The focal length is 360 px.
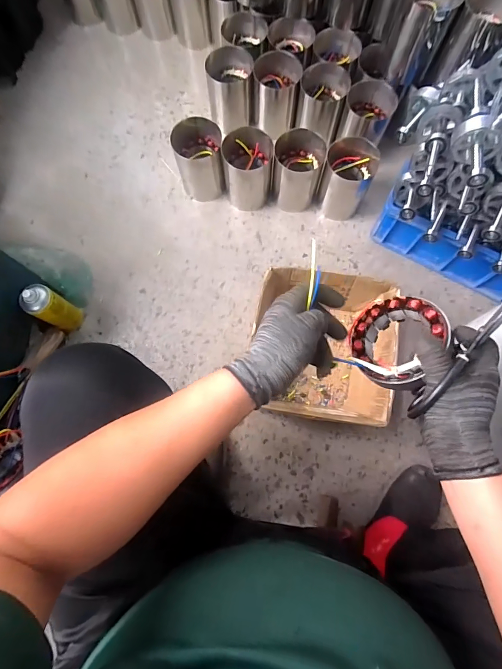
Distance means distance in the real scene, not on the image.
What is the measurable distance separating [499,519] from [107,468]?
0.360 meters

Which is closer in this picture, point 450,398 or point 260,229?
point 450,398

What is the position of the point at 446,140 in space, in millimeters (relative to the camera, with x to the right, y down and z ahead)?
(346, -343, 629)

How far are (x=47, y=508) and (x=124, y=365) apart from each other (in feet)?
0.547

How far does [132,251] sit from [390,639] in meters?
0.881

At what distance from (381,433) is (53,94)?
1288mm

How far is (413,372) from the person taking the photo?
0.402 meters

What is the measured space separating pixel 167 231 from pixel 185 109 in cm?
40.6

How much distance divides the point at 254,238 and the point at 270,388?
2.135 ft

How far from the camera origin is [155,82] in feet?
3.466

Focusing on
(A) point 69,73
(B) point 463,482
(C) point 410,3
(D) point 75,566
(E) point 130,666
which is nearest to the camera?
(E) point 130,666

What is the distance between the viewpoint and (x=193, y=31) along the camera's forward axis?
105.0 cm

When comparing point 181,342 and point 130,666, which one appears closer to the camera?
point 130,666

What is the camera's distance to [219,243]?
92.6cm

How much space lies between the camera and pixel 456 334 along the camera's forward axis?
0.421m

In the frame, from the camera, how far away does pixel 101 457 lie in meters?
0.308

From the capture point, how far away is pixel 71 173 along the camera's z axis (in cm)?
96.3

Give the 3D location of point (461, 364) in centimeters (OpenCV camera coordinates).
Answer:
(22.0, 3.1, 37.0)

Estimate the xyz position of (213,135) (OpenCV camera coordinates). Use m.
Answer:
(-0.091, -0.487, 0.871)

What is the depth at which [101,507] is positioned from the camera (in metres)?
0.291

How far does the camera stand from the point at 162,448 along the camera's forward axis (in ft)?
1.046

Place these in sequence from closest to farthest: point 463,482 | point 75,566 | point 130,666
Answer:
point 130,666
point 75,566
point 463,482

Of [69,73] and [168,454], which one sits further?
[69,73]
